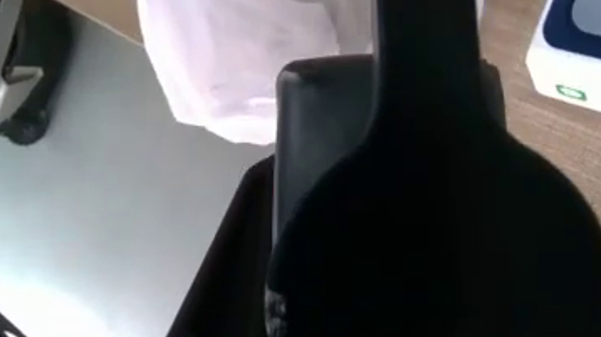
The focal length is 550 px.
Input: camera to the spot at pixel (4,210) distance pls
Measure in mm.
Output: The spot at pixel (4,210) sits about 2031 mm away.
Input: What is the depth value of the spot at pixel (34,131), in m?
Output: The spot at pixel (34,131) sits about 1.870 m away.
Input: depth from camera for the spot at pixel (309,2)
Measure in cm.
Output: It's roughly 45.8 cm from the lens.
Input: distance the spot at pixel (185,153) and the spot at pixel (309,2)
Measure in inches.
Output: It's about 46.1 in.
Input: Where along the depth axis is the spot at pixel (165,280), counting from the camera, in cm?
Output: Somewhere near 153.5 cm.
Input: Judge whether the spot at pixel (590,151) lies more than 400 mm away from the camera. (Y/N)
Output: N
